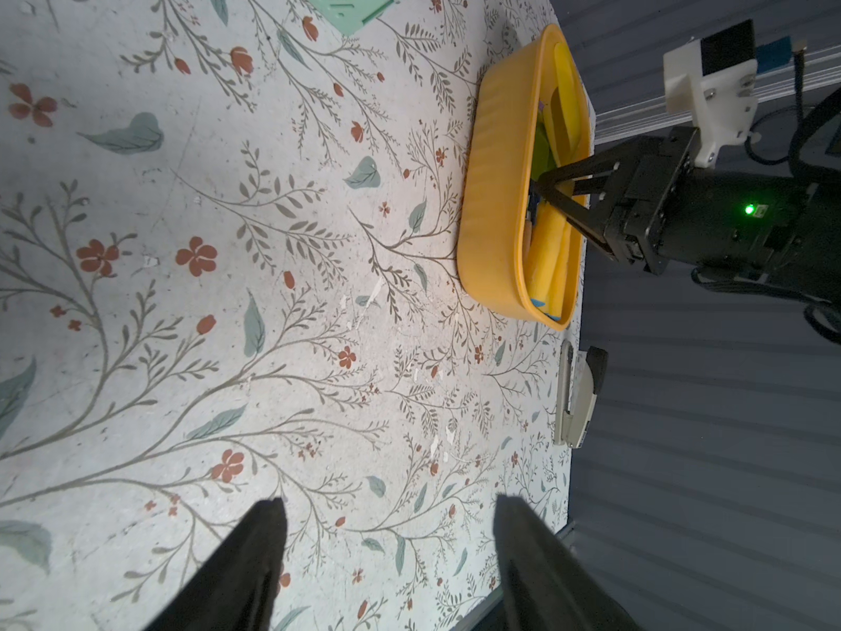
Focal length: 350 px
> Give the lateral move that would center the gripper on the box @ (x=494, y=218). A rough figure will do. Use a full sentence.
To be in line with the box @ (x=494, y=218), the fingertips should slide 88 mm to the right.
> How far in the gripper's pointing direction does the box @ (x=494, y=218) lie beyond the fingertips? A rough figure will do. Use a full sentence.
To be level with the box @ (x=494, y=218), the gripper must still advance 224 mm.
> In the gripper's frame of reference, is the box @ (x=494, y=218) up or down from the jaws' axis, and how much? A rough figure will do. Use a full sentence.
In gripper coordinates, the vertical correction needed to align with the box @ (x=494, y=218) is 25 mm up.
